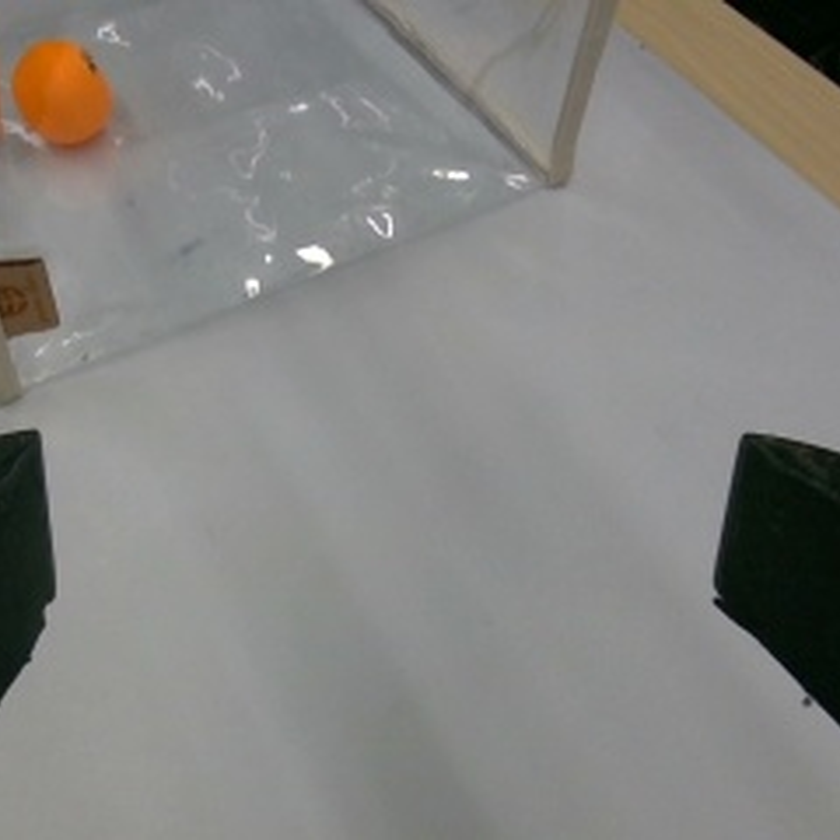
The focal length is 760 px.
[request] is the orange ball at x=61, y=92 thinner than 4 inches across
[1] No
[2] Yes
[reply] [2] Yes
[request] Please tell me the depth of the orange ball at x=61, y=92 as seen from the camera.
[1] 35 inches
[2] 21 inches
[3] 8 inches
[4] 13 inches
[reply] [4] 13 inches
